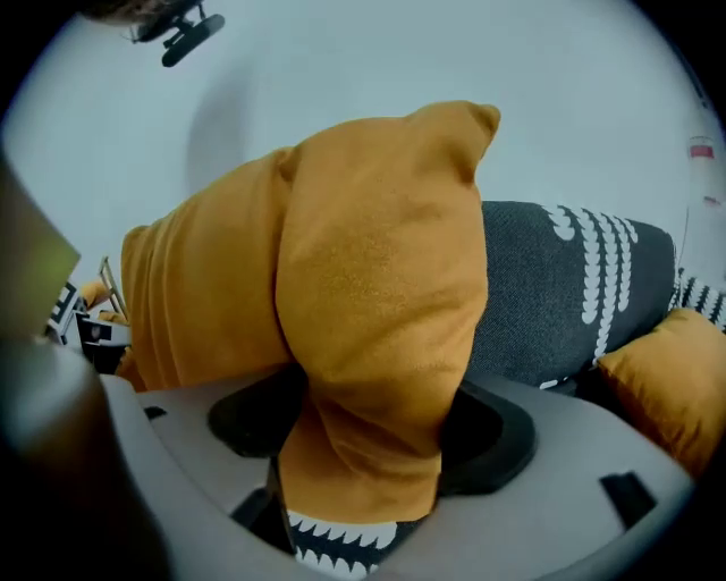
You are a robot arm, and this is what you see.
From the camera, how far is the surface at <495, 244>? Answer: 6.7 in.
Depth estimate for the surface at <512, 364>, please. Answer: That's 6.9 in.
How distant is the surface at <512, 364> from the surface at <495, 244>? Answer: I get 6.3 in.
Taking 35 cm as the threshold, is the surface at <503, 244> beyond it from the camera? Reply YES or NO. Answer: NO
